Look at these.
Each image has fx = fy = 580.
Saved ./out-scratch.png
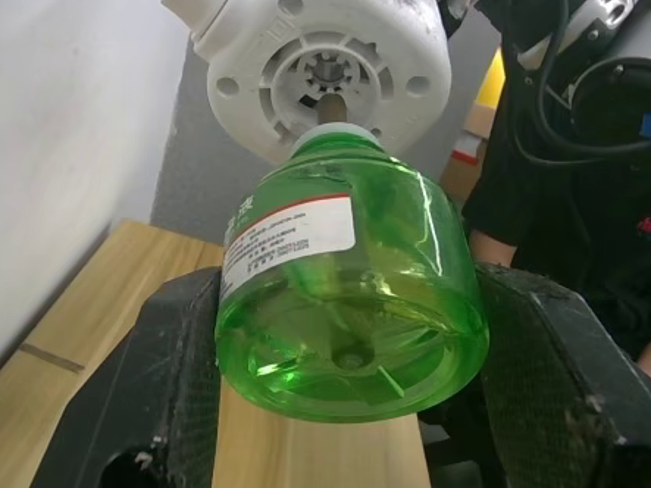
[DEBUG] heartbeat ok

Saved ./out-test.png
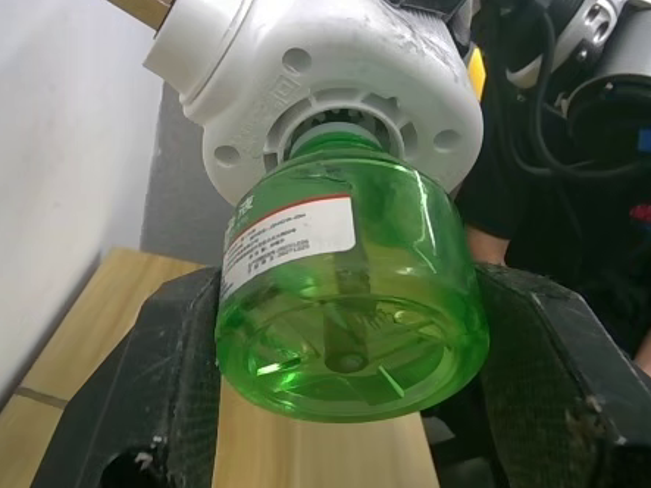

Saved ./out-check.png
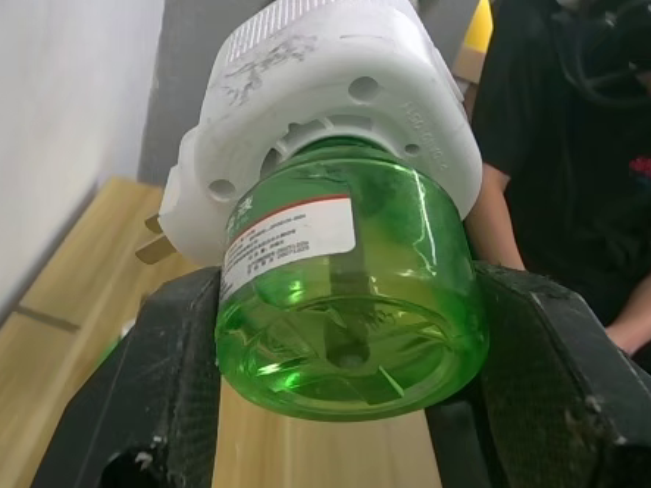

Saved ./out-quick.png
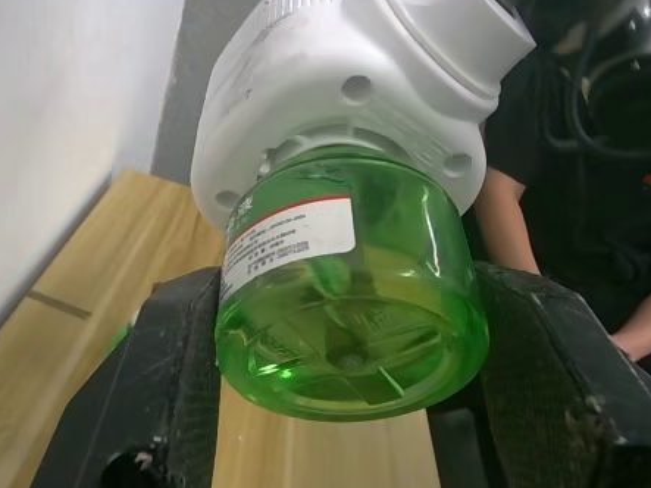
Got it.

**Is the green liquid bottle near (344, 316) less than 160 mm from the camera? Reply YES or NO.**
YES.

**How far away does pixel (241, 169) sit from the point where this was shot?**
Approximately 107 mm.

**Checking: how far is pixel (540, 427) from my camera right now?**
Approximately 71 mm.

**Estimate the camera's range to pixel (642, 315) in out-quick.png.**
Approximately 905 mm.

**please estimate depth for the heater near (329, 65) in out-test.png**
Approximately 109 mm.

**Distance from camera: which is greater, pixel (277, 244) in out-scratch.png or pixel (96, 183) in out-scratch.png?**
Pixel (96, 183) in out-scratch.png.

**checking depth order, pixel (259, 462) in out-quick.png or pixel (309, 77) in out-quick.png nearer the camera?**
Pixel (309, 77) in out-quick.png.

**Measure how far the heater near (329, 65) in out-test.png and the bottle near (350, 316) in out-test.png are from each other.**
Approximately 51 mm.

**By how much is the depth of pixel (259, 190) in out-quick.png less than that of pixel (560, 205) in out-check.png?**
794 mm.

